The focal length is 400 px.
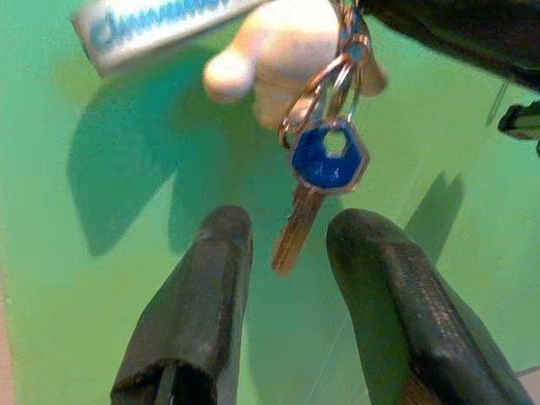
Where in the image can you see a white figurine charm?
[276, 50]

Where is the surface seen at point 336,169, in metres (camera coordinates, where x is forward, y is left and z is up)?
(0.089, -0.015, 0.007)

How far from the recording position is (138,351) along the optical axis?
0.062 meters

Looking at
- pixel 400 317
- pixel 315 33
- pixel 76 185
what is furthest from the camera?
pixel 76 185

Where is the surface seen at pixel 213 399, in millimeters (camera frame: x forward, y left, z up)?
(56, 8, -28)

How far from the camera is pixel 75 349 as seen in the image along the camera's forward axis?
6.24 inches

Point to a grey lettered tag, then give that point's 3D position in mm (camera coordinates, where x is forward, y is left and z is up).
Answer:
[179, 7], at (85, 20, 43)

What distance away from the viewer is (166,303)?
6.6cm

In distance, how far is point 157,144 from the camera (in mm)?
124

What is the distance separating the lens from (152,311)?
0.067 metres

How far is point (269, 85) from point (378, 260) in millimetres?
48

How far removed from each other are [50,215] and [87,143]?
2.8 cm

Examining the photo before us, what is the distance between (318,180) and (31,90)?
82 mm

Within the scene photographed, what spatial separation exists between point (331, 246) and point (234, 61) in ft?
0.165

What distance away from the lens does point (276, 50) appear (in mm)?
86

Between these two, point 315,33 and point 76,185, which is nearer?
point 315,33

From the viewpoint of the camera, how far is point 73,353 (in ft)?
0.523

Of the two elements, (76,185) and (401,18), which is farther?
(76,185)

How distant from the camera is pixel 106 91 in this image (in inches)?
4.38
